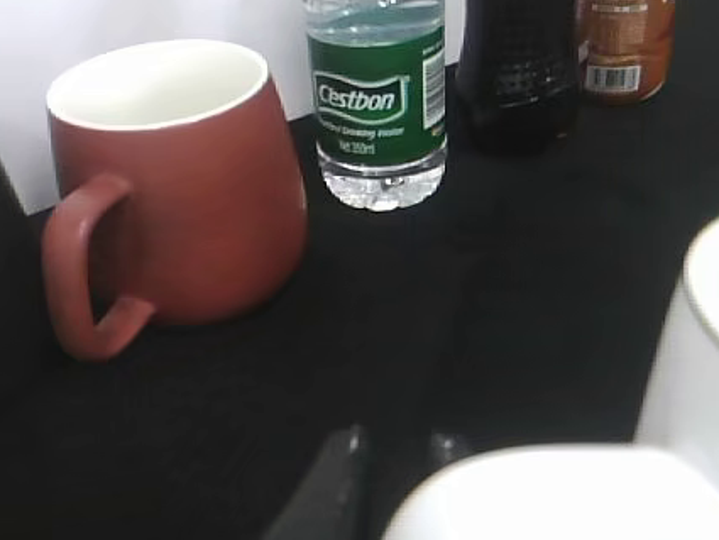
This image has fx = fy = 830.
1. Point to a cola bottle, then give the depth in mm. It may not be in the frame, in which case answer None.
(521, 21), 381 mm
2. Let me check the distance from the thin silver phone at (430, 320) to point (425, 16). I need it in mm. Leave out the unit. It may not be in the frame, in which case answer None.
None
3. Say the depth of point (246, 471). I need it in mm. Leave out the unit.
250
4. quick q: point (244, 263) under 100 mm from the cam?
No
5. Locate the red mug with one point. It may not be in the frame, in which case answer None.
(175, 178)
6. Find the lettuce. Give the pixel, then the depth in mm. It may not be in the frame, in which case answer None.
None
